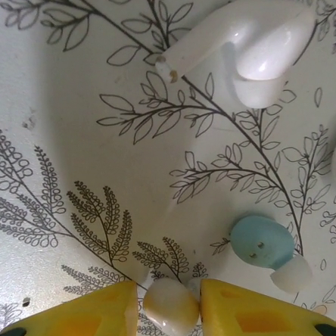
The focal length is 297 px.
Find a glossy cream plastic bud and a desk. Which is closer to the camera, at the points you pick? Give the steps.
Glossy cream plastic bud: at (169, 304), depth: about 8.7 cm
Desk: at (35, 113), depth: about 6.1 cm
Depths: 6.1 < 8.7
Closer: desk
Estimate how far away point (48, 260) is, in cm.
7.9
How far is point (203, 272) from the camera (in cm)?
10.2
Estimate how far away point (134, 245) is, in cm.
8.6
